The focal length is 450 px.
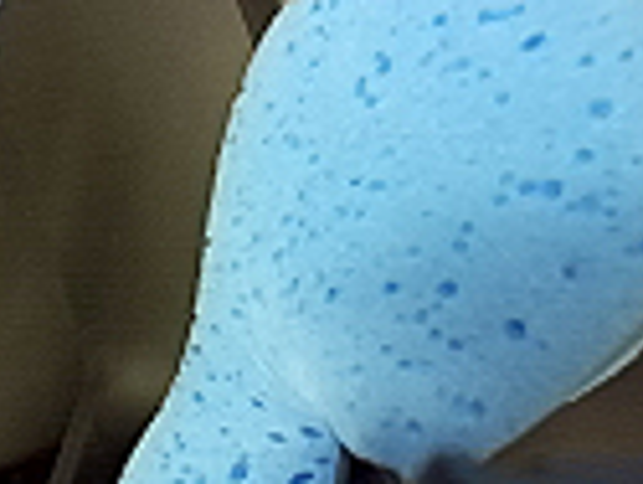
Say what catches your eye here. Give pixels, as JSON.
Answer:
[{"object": "bright blue sponge", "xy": [460, 218]}]

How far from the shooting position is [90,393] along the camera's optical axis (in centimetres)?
18.4

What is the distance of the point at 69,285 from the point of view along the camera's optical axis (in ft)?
0.66

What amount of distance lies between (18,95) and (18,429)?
17.9 centimetres

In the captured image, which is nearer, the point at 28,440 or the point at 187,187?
the point at 187,187

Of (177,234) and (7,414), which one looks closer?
(177,234)

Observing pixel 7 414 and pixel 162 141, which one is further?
pixel 7 414

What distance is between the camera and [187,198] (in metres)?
0.19

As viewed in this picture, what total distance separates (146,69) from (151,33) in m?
0.02

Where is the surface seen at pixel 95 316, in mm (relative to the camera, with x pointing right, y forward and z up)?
(-102, 197, -34)

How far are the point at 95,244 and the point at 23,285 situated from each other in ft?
0.27

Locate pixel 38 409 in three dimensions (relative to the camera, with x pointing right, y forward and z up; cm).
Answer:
(-15.4, 23.6, -9.1)

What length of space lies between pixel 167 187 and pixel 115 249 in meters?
0.04

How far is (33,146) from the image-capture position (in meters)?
0.21

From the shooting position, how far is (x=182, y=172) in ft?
0.62

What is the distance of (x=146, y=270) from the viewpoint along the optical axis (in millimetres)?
192

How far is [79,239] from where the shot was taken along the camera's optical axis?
20.0cm

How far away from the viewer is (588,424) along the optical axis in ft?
0.51
